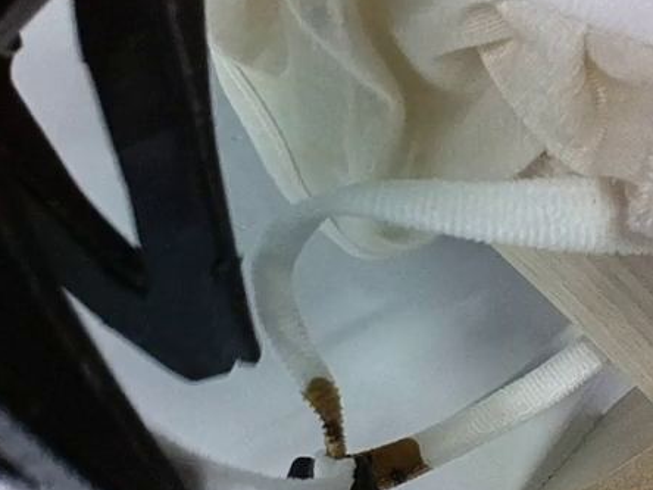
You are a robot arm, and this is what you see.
which nearer point (611, 208) or point (275, 19) = point (611, 208)
camera proximity point (203, 393) vs point (171, 359) = point (171, 359)
closer to viewer point (512, 18) vs point (321, 289) = point (512, 18)
